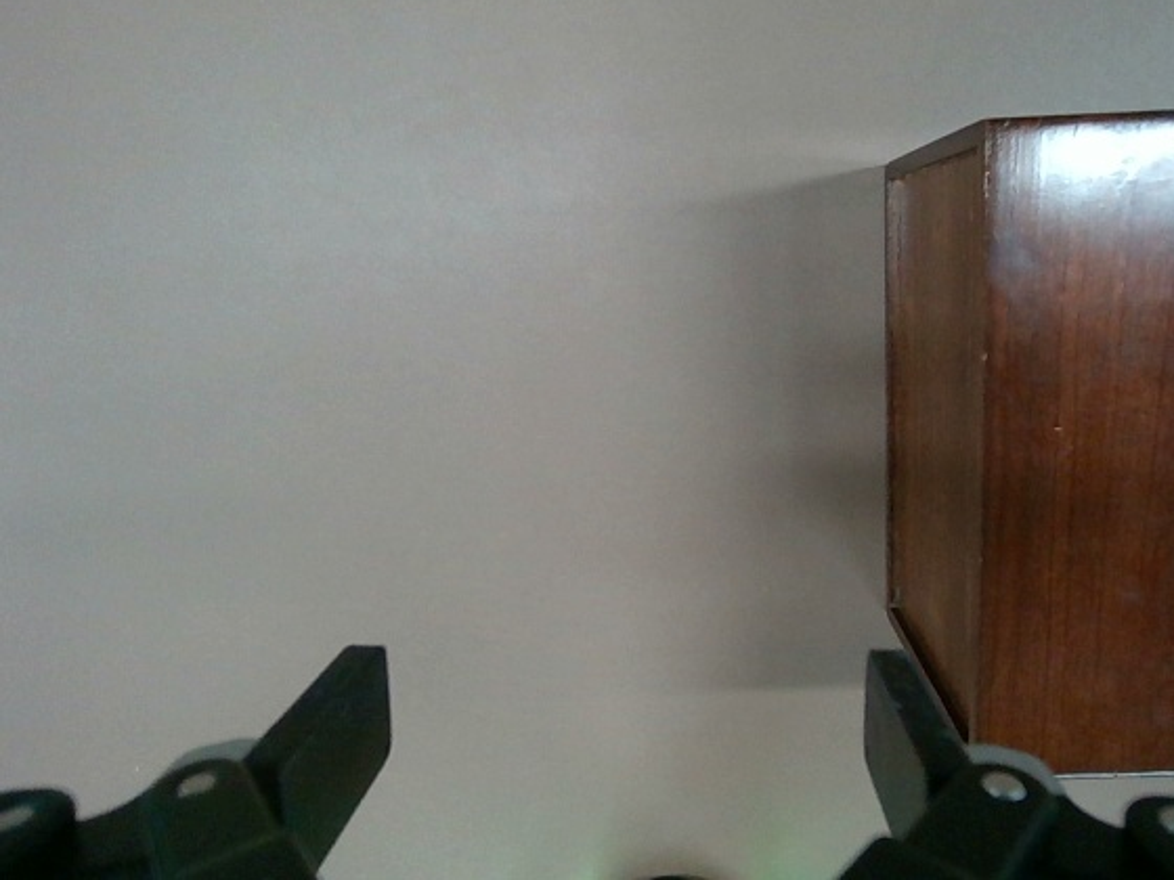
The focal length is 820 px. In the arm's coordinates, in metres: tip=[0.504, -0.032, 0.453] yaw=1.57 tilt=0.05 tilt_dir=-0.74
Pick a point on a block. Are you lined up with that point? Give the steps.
Block: pixel (1116, 283)
Going straight down, the gripper lands at: (683, 394)
Gap right in the image ≈ 0.216 m
Gap up in the image ≈ 0.079 m
Image right, in the arm's axes = (cos(yaw), sin(yaw)) = (cos(1.57), sin(1.57)) = (0.001, 1.000)
Image up, in the arm's axes = (-sin(yaw), cos(yaw)) = (-1.000, 0.001)
Move = gap right · image right + gap up · image up = 0.216 · (0.001, 1.000) + 0.079 · (-1.000, 0.001) = (-0.079, 0.216) m
Goal = tip + move = (0.504, -0.032) + (-0.079, 0.216) = (0.425, 0.184) m
Length of the move = √((-0.079)² + 0.216²) = 0.230 m
Lined up (within 0.02 m)? 0.230 ≥ 0.02, so no
